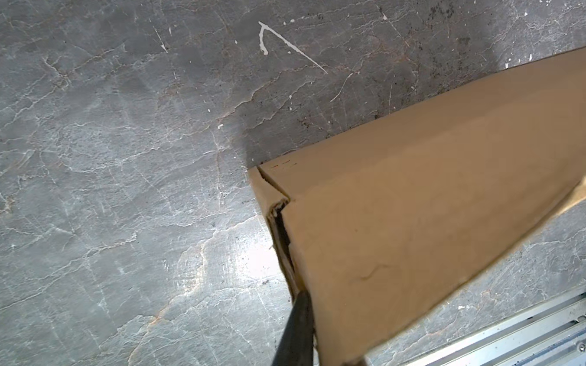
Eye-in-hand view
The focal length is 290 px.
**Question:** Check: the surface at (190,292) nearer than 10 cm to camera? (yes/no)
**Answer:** No

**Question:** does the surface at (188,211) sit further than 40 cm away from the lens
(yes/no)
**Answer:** No

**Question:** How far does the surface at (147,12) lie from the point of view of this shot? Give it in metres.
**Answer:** About 0.213 m.

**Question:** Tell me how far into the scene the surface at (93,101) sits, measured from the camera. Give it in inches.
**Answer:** It's roughly 8.6 in from the lens.

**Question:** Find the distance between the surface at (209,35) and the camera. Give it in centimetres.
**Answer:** The surface at (209,35) sits about 22.4 cm away.

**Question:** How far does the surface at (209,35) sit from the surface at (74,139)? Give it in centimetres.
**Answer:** ~12.0 cm

